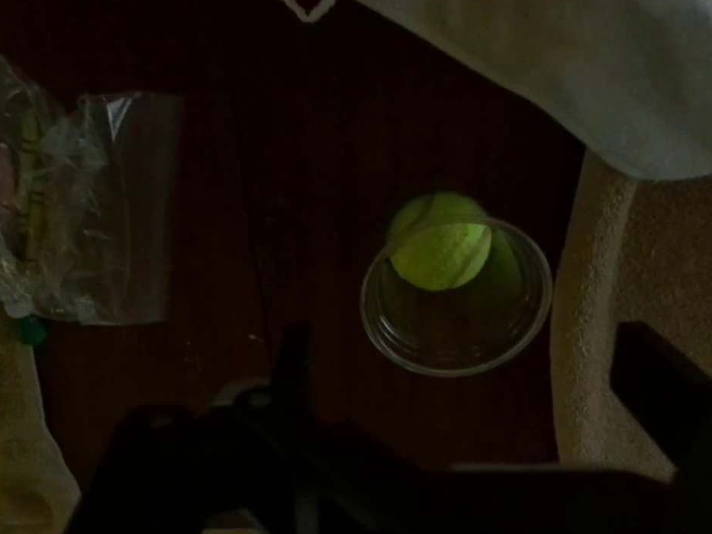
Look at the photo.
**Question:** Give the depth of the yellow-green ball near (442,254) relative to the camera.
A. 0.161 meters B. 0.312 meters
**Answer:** B

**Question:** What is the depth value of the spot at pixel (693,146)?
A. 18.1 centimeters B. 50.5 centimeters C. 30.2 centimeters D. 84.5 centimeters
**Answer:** C

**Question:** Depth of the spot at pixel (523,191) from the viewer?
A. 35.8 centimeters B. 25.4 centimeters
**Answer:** A

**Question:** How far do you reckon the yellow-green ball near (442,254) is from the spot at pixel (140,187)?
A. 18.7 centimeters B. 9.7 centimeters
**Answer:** A

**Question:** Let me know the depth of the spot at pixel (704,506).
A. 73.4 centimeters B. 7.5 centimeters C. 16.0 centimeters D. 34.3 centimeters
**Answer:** B

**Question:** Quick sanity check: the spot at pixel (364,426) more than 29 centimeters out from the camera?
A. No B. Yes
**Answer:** B

